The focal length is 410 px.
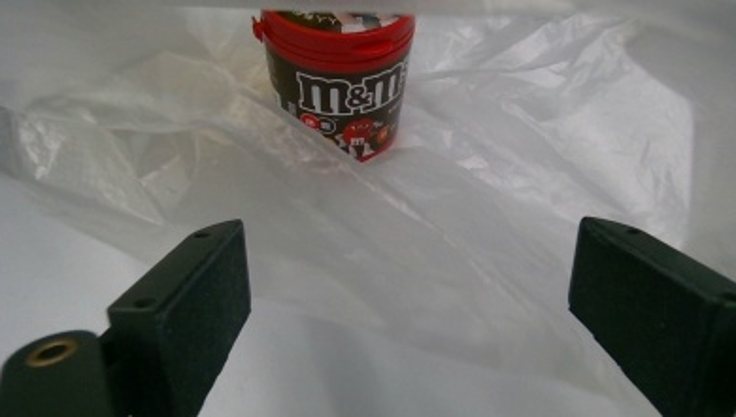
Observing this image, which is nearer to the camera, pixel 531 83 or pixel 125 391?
pixel 125 391

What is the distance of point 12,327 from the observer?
0.155 meters

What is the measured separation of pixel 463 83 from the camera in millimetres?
251

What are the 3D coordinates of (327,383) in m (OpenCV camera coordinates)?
(-0.015, 0.065, 0.151)

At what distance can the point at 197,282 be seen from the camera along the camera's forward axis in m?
0.072

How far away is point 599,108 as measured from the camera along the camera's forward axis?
24.7 cm

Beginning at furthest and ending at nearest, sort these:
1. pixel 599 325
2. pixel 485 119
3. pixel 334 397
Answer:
pixel 485 119 > pixel 334 397 > pixel 599 325

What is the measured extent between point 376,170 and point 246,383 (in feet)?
0.369

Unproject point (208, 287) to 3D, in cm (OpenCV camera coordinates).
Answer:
(-2.9, 1.5, 7.6)

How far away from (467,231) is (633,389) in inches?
3.55

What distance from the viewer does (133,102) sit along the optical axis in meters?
0.219

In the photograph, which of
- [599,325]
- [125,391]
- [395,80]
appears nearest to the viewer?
[125,391]

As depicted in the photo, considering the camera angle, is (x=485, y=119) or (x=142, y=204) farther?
(x=485, y=119)

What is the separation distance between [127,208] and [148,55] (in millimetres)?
107

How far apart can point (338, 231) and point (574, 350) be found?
0.111 meters

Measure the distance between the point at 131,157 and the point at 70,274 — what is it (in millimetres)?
62

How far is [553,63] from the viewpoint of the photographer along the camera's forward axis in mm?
270

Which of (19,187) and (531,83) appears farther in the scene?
(531,83)

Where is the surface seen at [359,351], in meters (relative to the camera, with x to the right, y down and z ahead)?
(-0.003, 0.056, 0.158)

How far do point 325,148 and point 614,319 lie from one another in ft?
0.481

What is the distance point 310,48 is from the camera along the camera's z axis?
0.161m

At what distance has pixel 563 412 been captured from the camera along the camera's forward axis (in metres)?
0.151

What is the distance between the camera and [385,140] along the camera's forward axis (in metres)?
0.210
